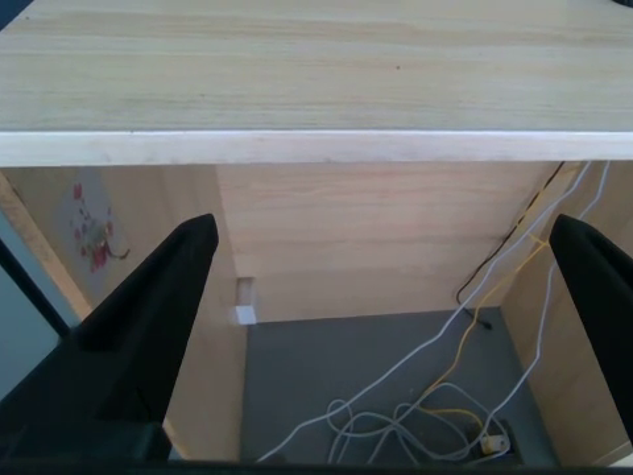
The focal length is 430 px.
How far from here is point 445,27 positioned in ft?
0.915

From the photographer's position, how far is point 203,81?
0.217m

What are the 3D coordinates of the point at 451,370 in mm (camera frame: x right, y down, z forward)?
(355, 351, 1105)

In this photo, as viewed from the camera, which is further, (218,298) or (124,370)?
(218,298)

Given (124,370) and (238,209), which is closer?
(124,370)

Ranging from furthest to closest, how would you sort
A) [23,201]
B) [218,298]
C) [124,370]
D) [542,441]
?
[542,441] > [218,298] > [23,201] > [124,370]

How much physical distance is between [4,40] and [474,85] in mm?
252

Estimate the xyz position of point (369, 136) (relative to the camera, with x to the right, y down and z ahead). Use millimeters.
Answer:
(23, -42, 184)

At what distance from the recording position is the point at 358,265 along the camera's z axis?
104.6 cm

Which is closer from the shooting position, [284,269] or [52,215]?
[52,215]

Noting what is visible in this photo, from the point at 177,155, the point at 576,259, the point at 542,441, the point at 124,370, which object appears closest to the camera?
the point at 124,370

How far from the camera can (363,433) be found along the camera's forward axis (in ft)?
3.315

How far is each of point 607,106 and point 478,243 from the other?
84.4 cm

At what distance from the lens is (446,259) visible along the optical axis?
41.53 inches

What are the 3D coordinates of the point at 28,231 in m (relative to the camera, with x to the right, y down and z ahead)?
(-0.160, -0.003, 0.255)

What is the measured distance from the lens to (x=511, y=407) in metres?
1.046

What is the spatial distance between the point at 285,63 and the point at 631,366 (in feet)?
0.675

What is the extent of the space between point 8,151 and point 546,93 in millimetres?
255

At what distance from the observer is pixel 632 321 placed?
0.297 feet

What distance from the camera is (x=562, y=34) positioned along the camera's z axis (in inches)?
11.04

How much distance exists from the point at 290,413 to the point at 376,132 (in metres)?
0.977

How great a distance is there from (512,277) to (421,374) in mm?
353

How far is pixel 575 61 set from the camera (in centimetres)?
25.4
